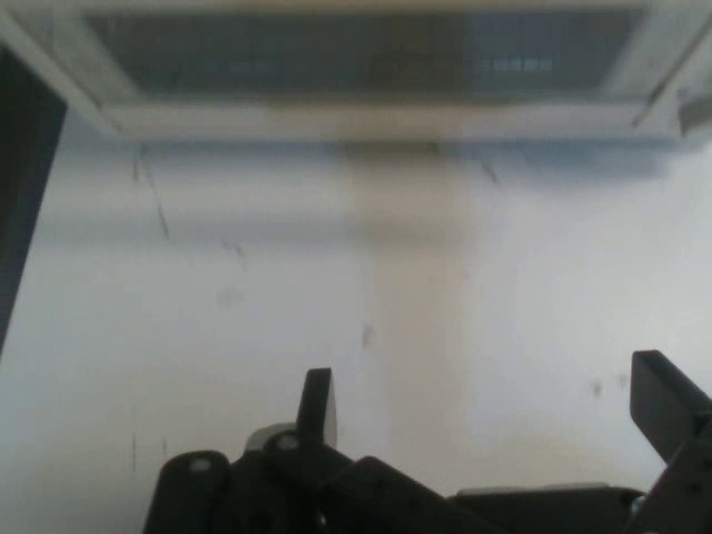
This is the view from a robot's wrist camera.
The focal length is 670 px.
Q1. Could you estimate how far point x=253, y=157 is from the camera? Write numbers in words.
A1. Five hundred forty-seven millimetres.

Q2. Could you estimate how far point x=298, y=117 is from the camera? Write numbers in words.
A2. Five hundred nineteen millimetres.

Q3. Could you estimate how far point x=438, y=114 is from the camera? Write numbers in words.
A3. Five hundred twelve millimetres.

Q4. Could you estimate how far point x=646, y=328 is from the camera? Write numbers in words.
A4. Four hundred eighty-eight millimetres.

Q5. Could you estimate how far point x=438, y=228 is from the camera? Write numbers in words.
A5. Five hundred twenty millimetres.

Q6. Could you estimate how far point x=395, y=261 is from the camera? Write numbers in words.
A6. Five hundred fifteen millimetres.

